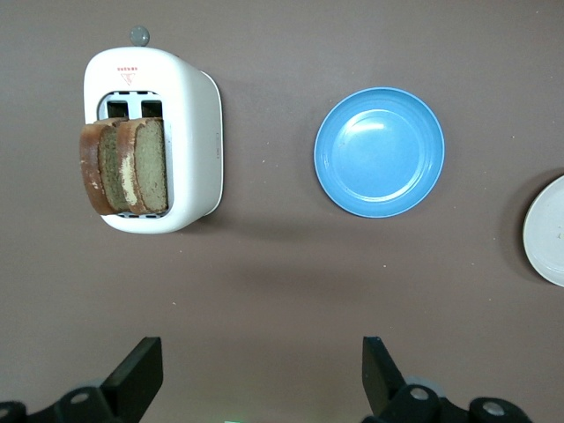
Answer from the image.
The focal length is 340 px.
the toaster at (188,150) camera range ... 40.9 cm.
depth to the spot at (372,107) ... 52.3 cm.
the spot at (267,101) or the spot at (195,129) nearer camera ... The spot at (195,129).
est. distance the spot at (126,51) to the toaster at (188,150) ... 12.9 cm.
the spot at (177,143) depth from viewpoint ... 40.1 cm.
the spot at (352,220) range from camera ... 57.1 cm.
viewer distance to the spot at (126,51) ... 38.6 cm.
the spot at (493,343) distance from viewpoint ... 60.0 cm.
